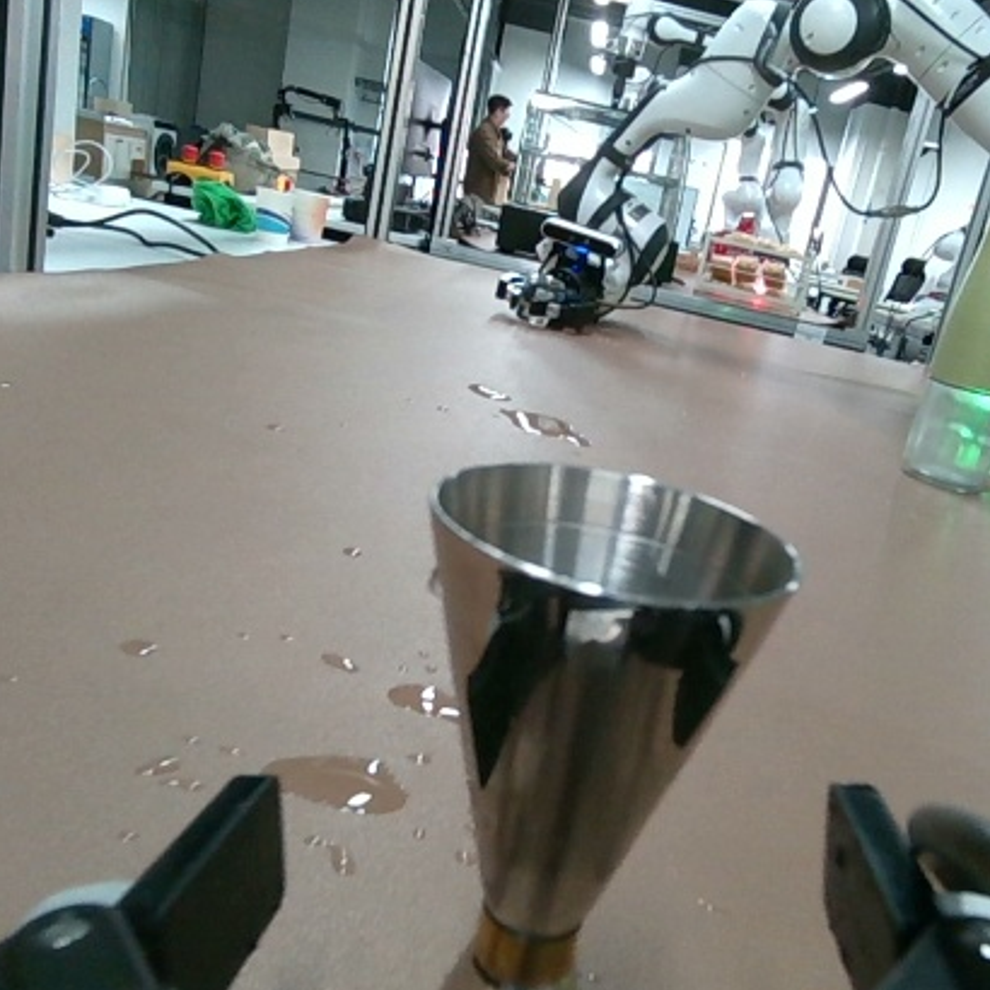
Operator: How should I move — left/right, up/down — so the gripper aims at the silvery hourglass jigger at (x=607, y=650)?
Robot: Move the gripper 1.0 centimeters right and 4.9 centimeters up.
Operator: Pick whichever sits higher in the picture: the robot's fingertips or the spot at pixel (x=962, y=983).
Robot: The robot's fingertips are higher in the picture.
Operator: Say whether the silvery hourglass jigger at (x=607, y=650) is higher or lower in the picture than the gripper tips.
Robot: In the picture, the silvery hourglass jigger at (x=607, y=650) appears higher than the gripper tips.
